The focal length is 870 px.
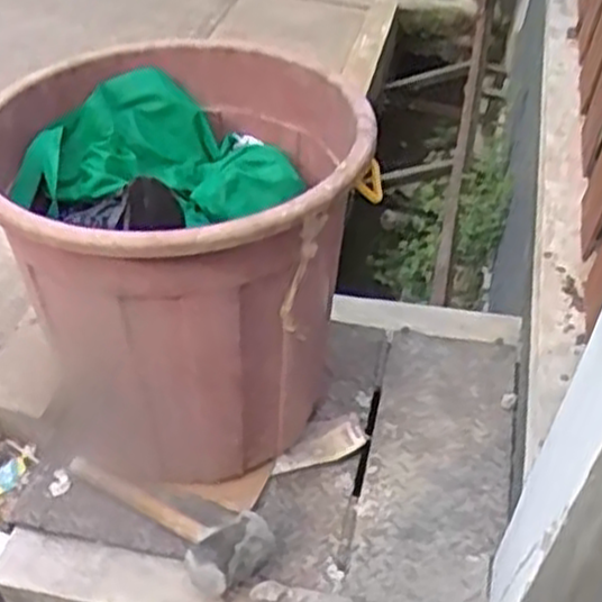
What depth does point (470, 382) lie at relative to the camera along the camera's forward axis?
1279mm

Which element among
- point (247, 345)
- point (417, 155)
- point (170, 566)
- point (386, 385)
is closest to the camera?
point (247, 345)

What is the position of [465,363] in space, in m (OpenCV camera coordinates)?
(0.242, 0.092, 1.306)

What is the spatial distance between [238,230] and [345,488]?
47.9 cm

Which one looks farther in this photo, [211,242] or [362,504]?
[362,504]

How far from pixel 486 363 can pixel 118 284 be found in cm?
61.2

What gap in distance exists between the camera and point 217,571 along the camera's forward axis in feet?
3.31

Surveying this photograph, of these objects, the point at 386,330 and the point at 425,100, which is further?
the point at 425,100

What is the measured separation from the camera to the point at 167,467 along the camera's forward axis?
1184 mm

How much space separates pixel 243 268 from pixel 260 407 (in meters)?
0.22

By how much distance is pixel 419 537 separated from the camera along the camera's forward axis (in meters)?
1.12

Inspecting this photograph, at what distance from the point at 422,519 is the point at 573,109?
868 millimetres

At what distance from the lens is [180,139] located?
1.15 meters

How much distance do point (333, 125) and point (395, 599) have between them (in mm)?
583

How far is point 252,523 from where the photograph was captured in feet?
3.47

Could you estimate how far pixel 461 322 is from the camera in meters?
1.37

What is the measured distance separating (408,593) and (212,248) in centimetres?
50.5

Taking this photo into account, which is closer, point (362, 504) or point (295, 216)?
point (295, 216)

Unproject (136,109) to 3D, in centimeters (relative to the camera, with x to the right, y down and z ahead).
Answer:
(-21.7, -25.3, 114.5)

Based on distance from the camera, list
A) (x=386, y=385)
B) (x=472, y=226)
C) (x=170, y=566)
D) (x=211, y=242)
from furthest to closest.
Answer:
(x=472, y=226) → (x=386, y=385) → (x=170, y=566) → (x=211, y=242)

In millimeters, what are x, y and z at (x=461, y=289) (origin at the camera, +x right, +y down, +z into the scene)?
(386, -29, 2139)

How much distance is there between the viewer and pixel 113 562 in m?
1.10

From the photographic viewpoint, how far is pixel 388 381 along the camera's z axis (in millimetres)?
1326
